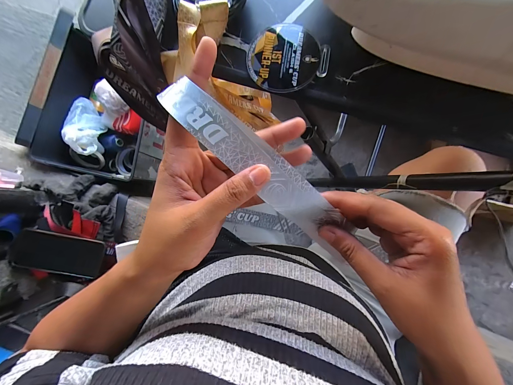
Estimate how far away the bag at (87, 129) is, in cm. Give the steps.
Edge pixels: (83, 97), (83, 155)
Actual span ≈ 16.0 cm
Span in pixels = 155 - 97 = 58 px
Focal length ≈ 240 px
Depth = focal length × actual span / span in pixels = 240 × 16.0 / 58 = 66.2 cm
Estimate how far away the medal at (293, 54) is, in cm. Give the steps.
Edge pixels: (246, 58), (329, 58)
Actual span ≈ 8.5 cm
Span in pixels = 329 - 246 = 83 px
Depth = focal length × actual span / span in pixels = 240 × 8.5 / 83 = 24.6 cm
